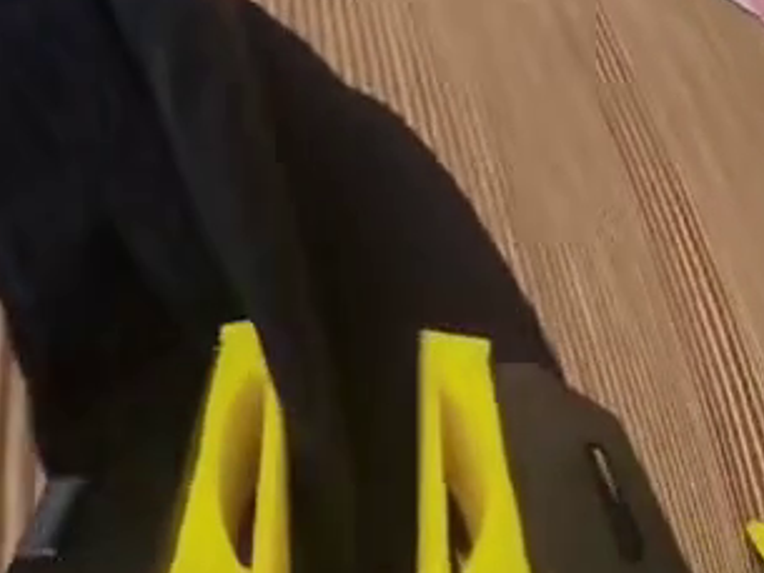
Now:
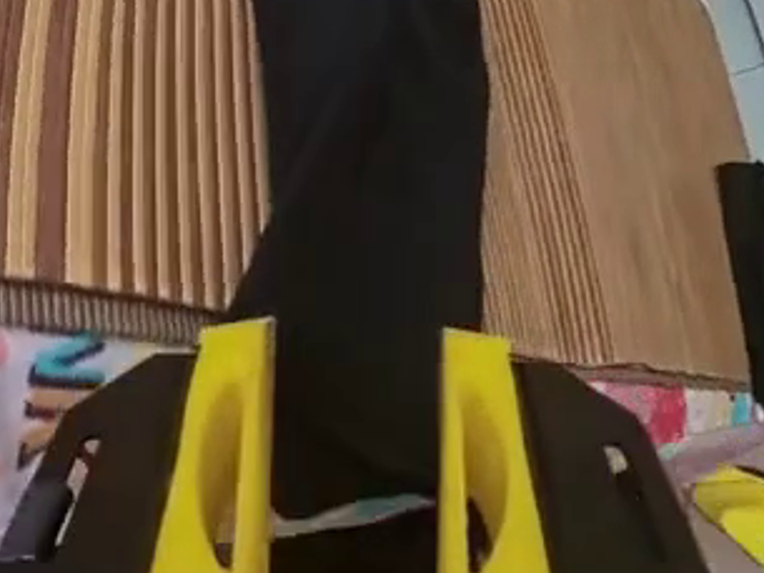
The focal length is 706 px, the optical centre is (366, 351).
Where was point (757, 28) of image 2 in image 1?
out of view
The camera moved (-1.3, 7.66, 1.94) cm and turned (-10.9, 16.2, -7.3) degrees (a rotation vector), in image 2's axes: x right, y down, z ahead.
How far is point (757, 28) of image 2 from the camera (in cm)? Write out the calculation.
In image 1: out of view, so can't triangulate
Depth by eye ≈ 212.1 cm
